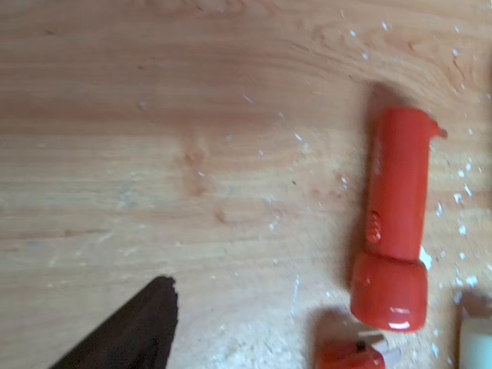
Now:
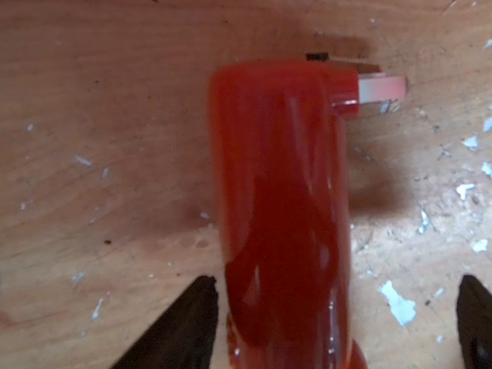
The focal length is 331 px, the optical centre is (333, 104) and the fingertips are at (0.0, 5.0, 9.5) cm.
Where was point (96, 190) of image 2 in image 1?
[298, 153]
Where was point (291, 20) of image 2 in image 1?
[399, 100]
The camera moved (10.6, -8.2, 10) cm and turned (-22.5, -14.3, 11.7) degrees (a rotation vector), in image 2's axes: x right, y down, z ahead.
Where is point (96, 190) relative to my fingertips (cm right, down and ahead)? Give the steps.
In image 1: (298, 153)
Lens distortion: small
Corrected for the turn = (298, 153) rotated by (22.5, 14.3, -11.7) degrees = (379, 19)
Disparity in x = 379 - 96 = 283 px
Pixels from centre = 379 - 333 = 46 px
Depth = (focal length * move right - pixels from centre * move ahead) / disparity = (331 * 10.6 - 46 * 10) / 283 = (3508.6 - 460) / 283 = 3048.6 / 283 = 10.8 cm
Right of the camera ≈ -7.8 cm
Down from the camera ≈ 2.6 cm
Offset = (right, down, depth) - fingertips = (-7.8, 2.6, 10.8) - (0.0, 5.0, 9.5) = (-7.8, -2.4, 1.3) cm
Between the fingers? no
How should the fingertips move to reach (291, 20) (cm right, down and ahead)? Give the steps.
In image 1: (399, 100)
Lens distortion: small
Corrected for the turn = (399, 100) rotated by (22.5, 14.3, -11.7) degrees = (486, -71)
Disparity in x = 486 - 291 = 195 px
Pixels from centre = 486 - 333 = 153 px
Depth = (focal length * move right - pixels from centre * move ahead) / disparity = (331 * 10.6 - 153 * 10) / 195 = (3508.6 - 1530) / 195 = 1978.6 / 195 = 10.1 cm
Right of the camera ≈ -1.3 cm
Down from the camera ≈ -2.4 cm
Offset = (right, down, depth) - fingertips = (-1.3, -2.4, 10.1) - (0.0, 5.0, 9.5) = (-1.3, -7.4, 0.6) cm
Between the fingers? no
